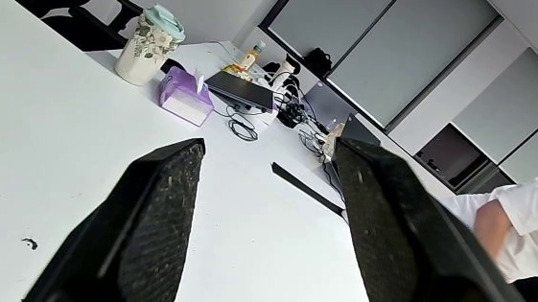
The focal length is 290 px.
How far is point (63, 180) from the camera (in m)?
0.31
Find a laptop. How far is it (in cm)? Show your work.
Location: (223, 83)
Endpoints: (209, 78), (272, 104)
Size in pixels = √((272 - 209)² + (104 - 78)²) = 68 px
Actual size ≈ 22.9 cm
Depth = focal length × actual size / size in pixels = 290 × 22.9 / 68 = 97.7 cm
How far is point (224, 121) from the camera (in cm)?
78.3
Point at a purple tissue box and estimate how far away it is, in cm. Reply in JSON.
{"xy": [178, 98], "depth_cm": 59.1}
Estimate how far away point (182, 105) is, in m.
0.60
